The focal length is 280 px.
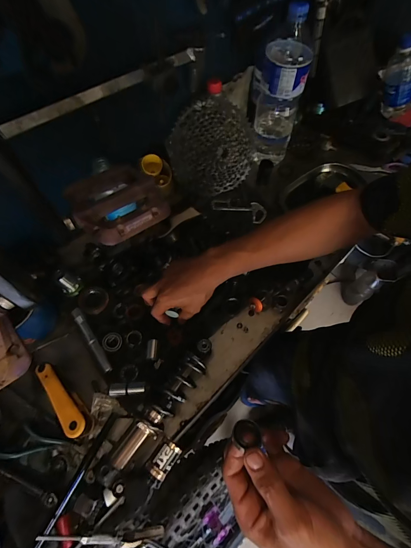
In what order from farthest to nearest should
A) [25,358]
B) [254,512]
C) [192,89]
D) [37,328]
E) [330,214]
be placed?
[192,89] > [37,328] > [330,214] > [254,512] > [25,358]

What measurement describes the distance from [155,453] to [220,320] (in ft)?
0.728

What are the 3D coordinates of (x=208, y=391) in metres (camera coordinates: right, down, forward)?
(0.007, 0.193, 0.482)

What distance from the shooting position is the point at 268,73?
1.703ft

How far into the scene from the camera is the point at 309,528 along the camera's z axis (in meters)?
0.234

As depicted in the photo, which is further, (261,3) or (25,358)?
(261,3)

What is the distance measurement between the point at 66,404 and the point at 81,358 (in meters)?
0.088

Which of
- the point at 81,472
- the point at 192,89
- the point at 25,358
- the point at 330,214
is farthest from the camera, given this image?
the point at 192,89

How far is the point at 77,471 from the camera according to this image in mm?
434

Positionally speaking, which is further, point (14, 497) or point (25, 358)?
point (14, 497)

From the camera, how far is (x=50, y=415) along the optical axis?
470mm

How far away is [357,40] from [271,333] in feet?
2.413

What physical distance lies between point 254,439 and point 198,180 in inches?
19.63

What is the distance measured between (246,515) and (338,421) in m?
0.175

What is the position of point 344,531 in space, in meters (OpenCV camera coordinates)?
(0.125, 0.229, 0.258)

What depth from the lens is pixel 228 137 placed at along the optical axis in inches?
22.92

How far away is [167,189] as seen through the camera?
1.918 ft

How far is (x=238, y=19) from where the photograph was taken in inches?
19.42

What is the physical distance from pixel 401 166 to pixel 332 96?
0.854 feet

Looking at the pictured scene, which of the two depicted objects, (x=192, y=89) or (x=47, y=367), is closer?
(x=47, y=367)

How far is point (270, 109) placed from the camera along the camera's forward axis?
0.671 metres

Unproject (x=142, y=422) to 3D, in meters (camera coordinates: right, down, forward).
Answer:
(-0.086, 0.207, 0.416)

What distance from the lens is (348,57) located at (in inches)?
26.26
